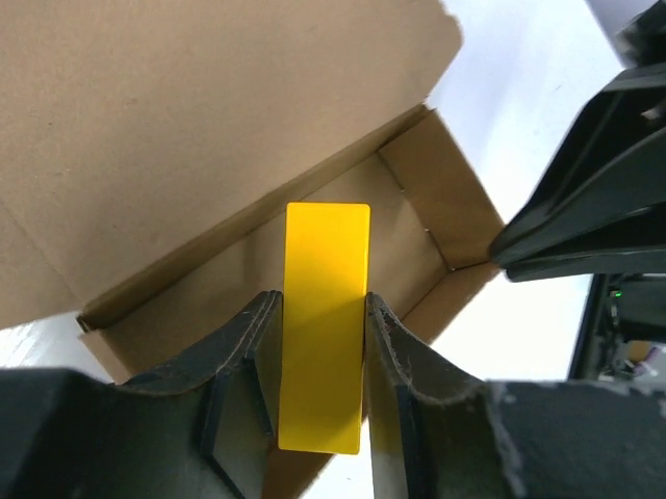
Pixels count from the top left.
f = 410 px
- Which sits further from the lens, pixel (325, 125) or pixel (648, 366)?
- pixel (648, 366)
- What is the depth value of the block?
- approximately 13.9 cm
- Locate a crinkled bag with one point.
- not in view
